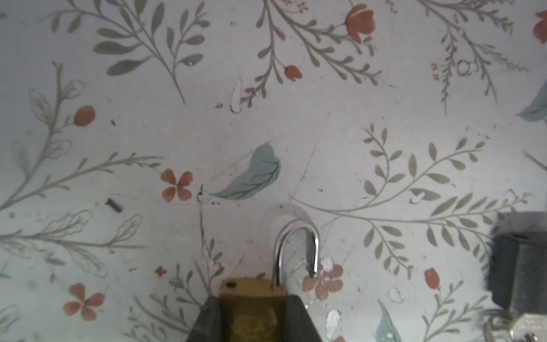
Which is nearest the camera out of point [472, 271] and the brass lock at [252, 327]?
The brass lock at [252, 327], by the look of it.
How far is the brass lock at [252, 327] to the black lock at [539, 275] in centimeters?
That's roughly 11.2 cm.
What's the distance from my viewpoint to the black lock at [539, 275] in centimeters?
It's 10.5 cm away.
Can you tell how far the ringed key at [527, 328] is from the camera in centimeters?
Estimated at 12.1 cm.
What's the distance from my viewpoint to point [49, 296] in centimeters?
Somewhere near 8.7 cm.
